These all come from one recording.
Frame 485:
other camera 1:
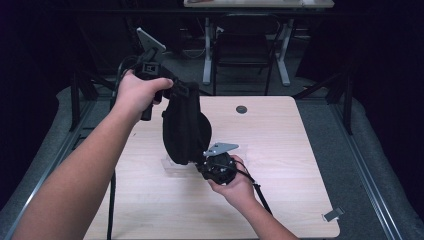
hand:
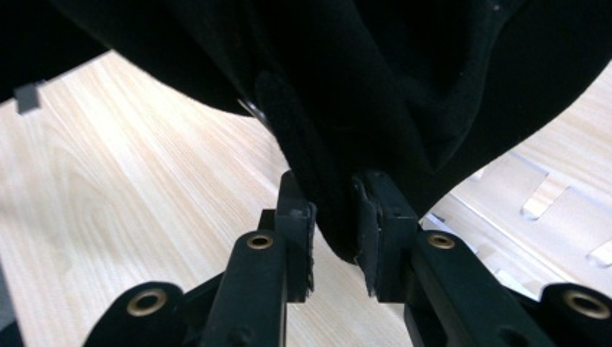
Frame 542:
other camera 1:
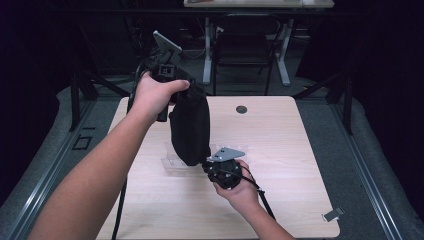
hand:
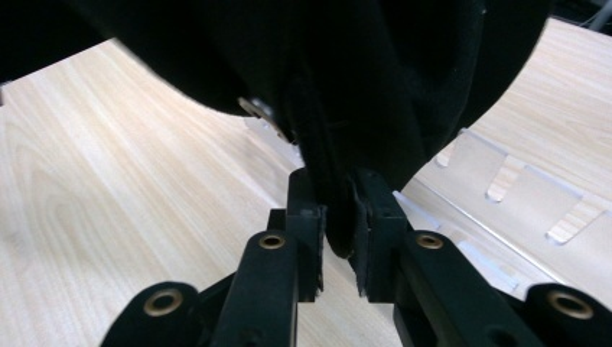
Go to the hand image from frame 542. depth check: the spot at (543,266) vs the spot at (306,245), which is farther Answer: The spot at (543,266), it's more distant.
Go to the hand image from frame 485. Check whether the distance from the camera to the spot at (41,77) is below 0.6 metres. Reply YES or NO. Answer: YES
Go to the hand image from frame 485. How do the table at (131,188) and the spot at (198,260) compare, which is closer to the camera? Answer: The spot at (198,260) is nearer.
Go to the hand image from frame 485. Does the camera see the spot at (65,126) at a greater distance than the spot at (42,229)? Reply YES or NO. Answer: YES
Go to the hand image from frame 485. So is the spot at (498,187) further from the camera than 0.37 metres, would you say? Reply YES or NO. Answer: NO
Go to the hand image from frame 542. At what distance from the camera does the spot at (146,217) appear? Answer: Its depth is about 0.239 metres.
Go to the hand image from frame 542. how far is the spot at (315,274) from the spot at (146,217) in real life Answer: My estimate is 0.203 metres.
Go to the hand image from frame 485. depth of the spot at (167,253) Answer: Estimated at 0.232 metres.
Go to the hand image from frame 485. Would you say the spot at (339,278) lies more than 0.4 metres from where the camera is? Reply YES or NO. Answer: NO
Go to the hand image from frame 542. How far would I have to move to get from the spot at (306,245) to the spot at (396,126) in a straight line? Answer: That's roughly 0.045 metres.
